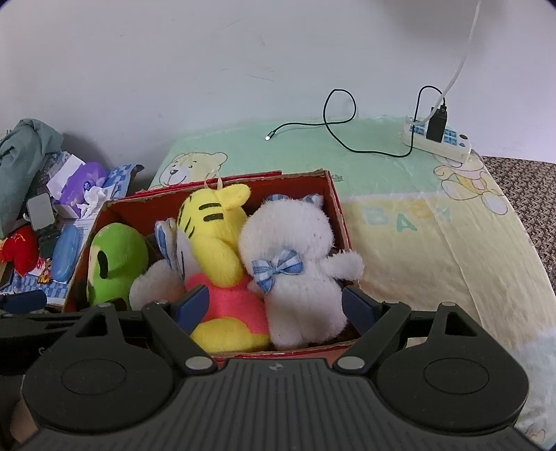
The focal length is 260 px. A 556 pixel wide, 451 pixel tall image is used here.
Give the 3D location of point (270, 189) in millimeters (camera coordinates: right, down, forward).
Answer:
(-7, -39, 288)

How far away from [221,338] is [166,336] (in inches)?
4.54

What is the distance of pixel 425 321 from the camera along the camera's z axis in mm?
78

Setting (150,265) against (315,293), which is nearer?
(315,293)

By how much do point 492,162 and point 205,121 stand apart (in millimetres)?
925

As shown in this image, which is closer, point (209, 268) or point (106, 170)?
point (209, 268)

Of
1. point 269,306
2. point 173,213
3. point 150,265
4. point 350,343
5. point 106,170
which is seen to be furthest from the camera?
point 106,170

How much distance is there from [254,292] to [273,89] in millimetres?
513

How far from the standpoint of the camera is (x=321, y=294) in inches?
6.80

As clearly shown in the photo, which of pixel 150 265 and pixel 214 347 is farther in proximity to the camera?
pixel 150 265

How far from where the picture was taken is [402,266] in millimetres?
327

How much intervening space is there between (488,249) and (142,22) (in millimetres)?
831

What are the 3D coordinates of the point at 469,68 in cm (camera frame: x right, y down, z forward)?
(51.1, -41.6, 44.5)

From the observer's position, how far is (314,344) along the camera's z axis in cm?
16.9

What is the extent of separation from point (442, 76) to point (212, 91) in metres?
0.59

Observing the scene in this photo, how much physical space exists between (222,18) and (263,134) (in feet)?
0.99

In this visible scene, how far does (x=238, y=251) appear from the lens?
205mm

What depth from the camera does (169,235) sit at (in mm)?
228

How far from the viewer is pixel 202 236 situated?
0.20m

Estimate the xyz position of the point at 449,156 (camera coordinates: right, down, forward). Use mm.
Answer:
(378, -151, 461)

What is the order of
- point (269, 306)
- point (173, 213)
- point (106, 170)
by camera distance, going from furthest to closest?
point (106, 170), point (173, 213), point (269, 306)

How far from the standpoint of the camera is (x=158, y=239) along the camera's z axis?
0.23 meters

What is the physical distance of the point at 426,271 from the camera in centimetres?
31.5
